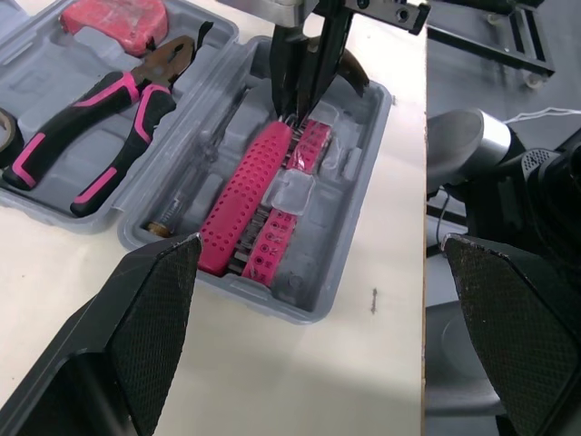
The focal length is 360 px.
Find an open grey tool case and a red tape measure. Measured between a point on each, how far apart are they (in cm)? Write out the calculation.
Open grey tool case: pixel (349, 199), depth ≈ 22.4 cm
Red tape measure: pixel (113, 19), depth ≈ 24.5 cm
Difference in the image plane ≈ 20.1 cm
Depth difference = 24.5 − 22.4 = 2.1 cm
Distance = √(difference in the image plane² + depth difference²) = √(20.1² + 2.1²) = 20.2 cm
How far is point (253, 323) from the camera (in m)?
0.189
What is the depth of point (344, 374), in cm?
18.8
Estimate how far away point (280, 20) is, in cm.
14.8
